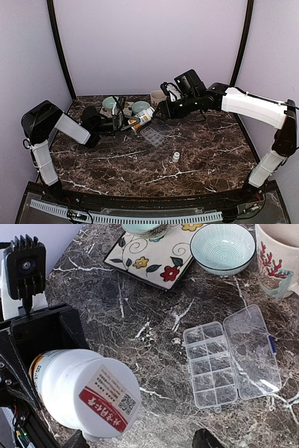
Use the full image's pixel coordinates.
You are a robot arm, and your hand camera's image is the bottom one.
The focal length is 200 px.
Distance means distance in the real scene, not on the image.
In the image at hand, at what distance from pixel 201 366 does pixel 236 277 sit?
0.171m

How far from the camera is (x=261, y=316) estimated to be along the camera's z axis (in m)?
0.284

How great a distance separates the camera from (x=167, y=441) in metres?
0.288

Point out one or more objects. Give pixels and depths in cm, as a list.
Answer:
- mug [284, 250]: 17.4 cm
- flowered plate [158, 256]: 39.4 cm
- ribbed bowl [222, 247]: 32.5 cm
- organiser box [209, 368]: 29.8 cm

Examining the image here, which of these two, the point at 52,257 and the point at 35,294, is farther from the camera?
the point at 52,257

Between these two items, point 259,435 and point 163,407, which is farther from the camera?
point 163,407

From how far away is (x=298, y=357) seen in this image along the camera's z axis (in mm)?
245

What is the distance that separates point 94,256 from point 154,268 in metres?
0.205

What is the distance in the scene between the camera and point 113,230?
0.500 metres

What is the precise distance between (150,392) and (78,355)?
0.241 meters

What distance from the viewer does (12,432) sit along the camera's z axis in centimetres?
43.4

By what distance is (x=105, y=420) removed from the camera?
83mm

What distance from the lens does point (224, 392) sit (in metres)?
0.278

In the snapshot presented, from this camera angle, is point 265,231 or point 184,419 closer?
point 265,231

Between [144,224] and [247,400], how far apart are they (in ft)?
1.333

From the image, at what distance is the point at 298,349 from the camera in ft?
0.812

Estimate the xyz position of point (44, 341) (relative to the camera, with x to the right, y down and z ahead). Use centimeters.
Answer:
(-10.6, 0.5, 17.8)

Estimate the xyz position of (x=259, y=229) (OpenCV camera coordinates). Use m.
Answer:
(0.131, -0.127, 0.186)
